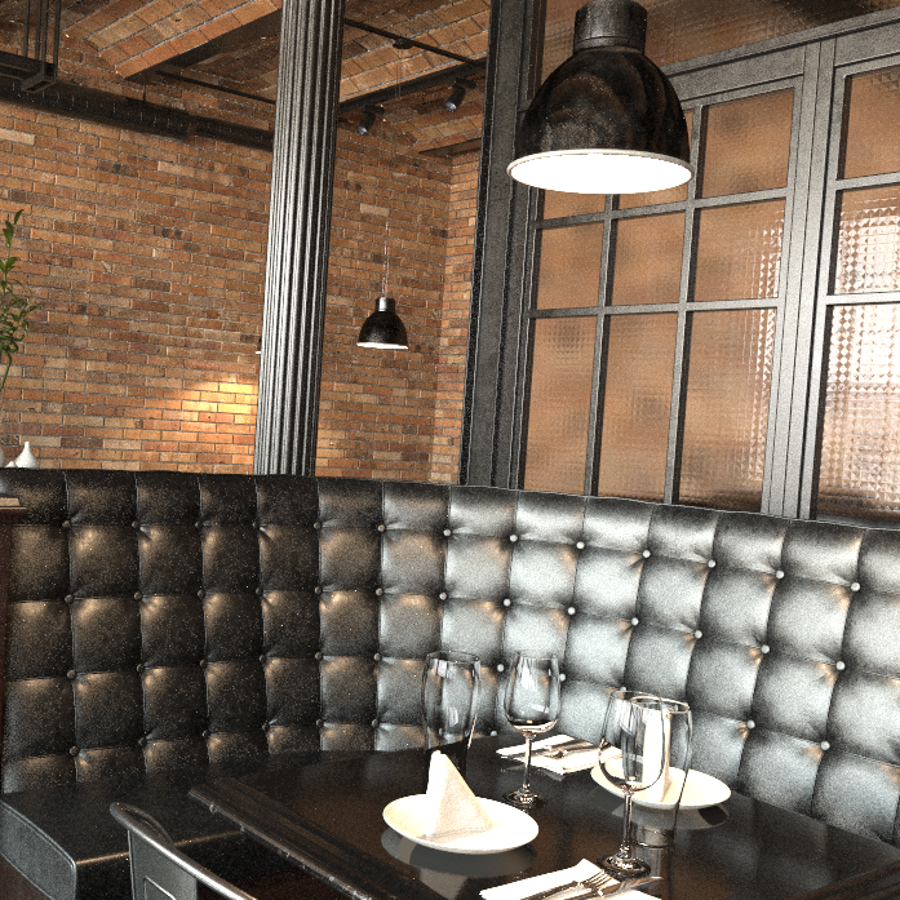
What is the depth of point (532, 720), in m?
1.848
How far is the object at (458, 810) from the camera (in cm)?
172.2
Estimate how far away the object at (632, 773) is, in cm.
162.9
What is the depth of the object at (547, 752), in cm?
216.0
